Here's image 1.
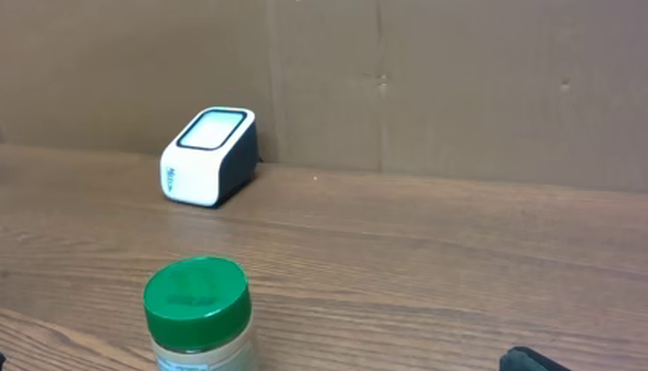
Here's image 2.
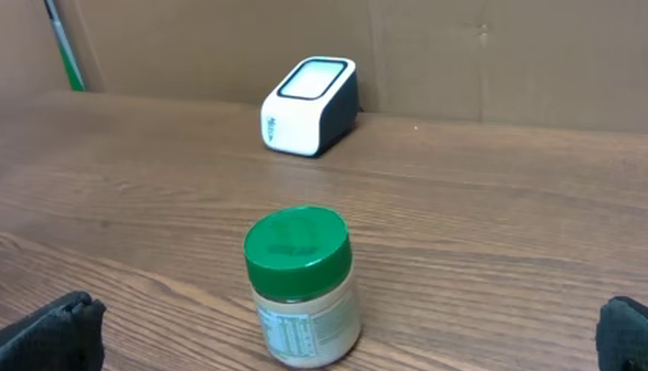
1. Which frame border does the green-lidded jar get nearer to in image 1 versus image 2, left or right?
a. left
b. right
a
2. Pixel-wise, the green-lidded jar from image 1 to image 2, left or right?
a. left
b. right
b
